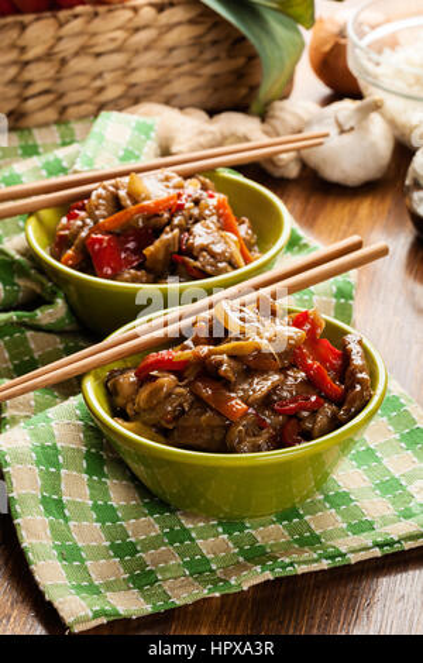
How far is the green ceramic bowl at (234, 470) from me, looking through this camera? No need to be exact.
63 cm
How long would the stir-fried meat dish at (244, 384) be if I held it up to a ruler? No need to be exact.
12 cm
Could you check which is nearer to the camera, the cooked meat strip at (356, 378) or the ginger root?
The cooked meat strip
How far into the scene is the stir-fried meat dish at (244, 384), counting from the camera? No need to be exact.
66 cm
